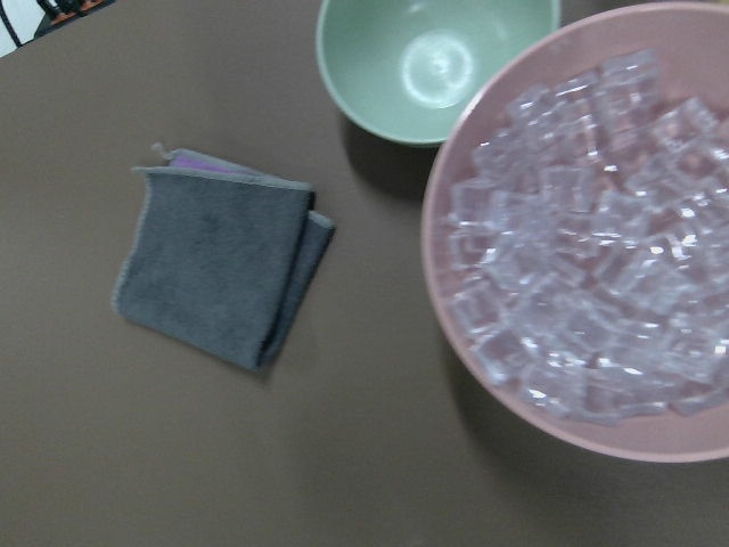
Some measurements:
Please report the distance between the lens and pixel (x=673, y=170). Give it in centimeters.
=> 27.4 cm
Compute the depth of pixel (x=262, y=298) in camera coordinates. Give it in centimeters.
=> 36.1 cm
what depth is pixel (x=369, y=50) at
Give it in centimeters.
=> 35.8 cm
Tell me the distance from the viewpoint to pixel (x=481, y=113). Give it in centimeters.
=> 26.9 cm
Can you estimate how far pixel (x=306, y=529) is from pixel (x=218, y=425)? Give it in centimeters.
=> 9.1 cm
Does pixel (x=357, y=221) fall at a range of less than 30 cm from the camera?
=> Nope
